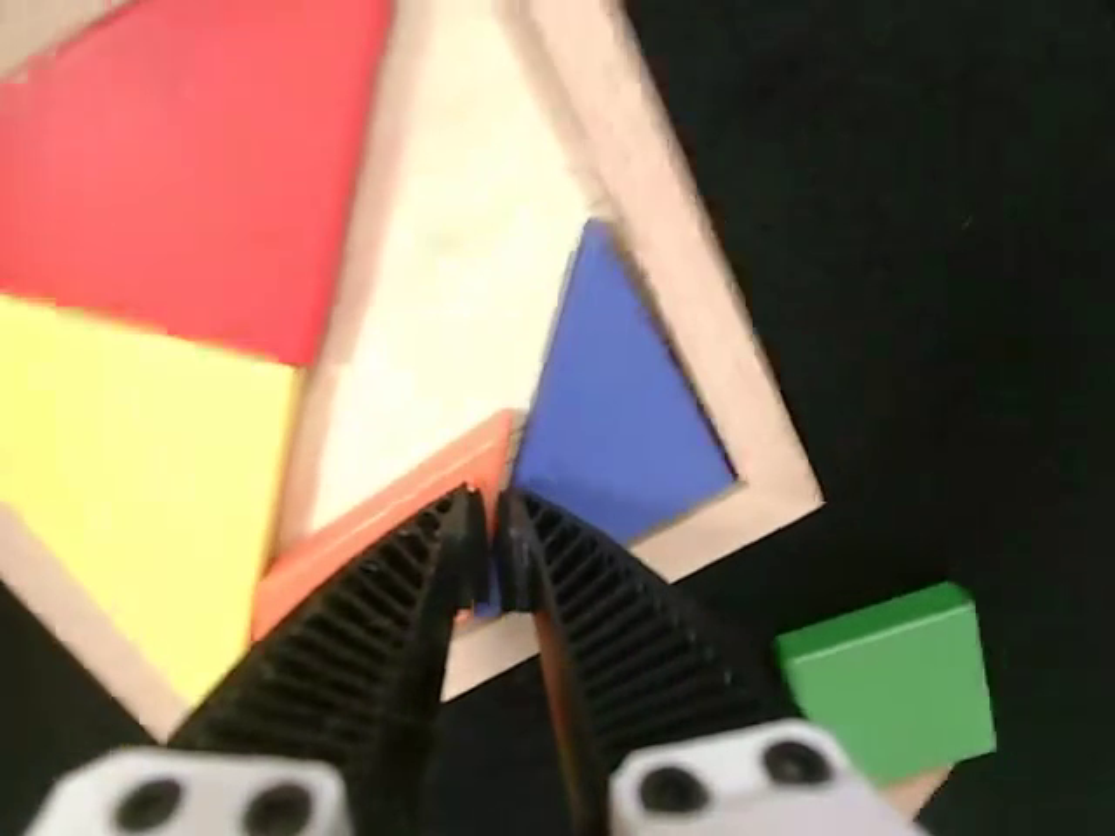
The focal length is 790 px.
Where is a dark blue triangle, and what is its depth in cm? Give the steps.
Pixel: (610, 410)
Edges: (527, 425), (671, 352)
Span in the image = √((671 - 527)² + (425 - 352)²) = 161 px
Physical span ≈ 2.6 cm
Distance = focal length × physical span / span in the image = 790 × 2.6 / 161 = 12.8 cm
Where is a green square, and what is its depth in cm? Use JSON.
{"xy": [889, 681], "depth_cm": 14.6}
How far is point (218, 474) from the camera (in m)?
0.126
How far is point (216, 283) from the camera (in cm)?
11.5
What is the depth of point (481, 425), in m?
0.133
